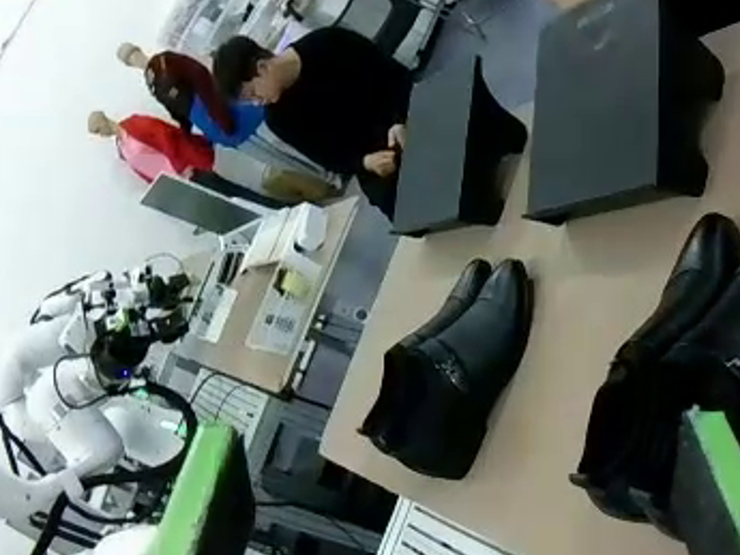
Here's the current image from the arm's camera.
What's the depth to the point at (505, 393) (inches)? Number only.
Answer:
33.9
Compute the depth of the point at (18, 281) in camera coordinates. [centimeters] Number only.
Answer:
501.7
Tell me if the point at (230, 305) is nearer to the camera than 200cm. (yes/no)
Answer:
No
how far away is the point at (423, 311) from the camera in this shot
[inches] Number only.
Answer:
44.7
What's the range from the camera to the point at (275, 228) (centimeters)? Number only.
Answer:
265.4
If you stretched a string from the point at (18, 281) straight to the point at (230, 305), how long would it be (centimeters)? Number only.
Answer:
290.0
